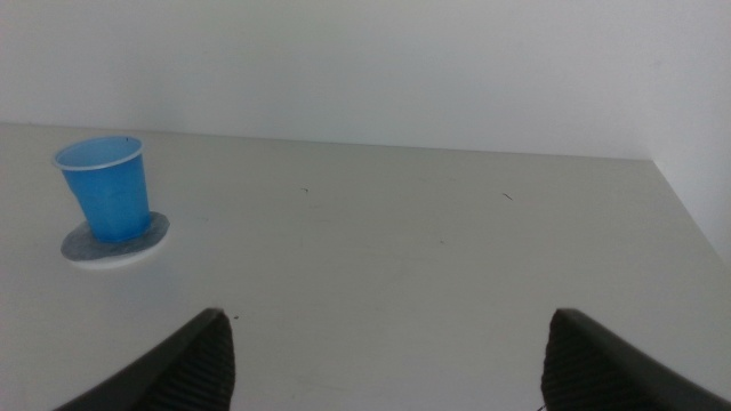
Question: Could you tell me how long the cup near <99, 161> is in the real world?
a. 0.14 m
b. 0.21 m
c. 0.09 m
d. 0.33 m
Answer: c

